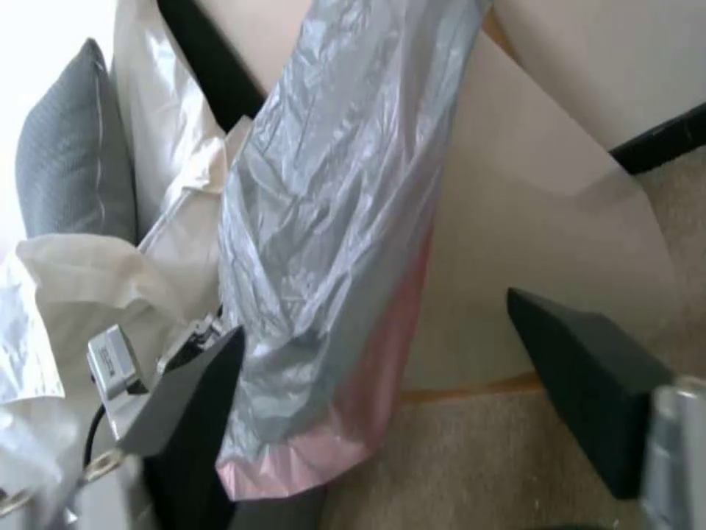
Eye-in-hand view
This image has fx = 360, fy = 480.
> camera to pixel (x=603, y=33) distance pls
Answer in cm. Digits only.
52
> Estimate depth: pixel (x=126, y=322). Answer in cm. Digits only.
49
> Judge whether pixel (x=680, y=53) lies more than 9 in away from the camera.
Yes.
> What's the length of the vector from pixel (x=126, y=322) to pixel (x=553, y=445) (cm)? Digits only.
59
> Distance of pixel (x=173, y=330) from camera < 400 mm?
No.
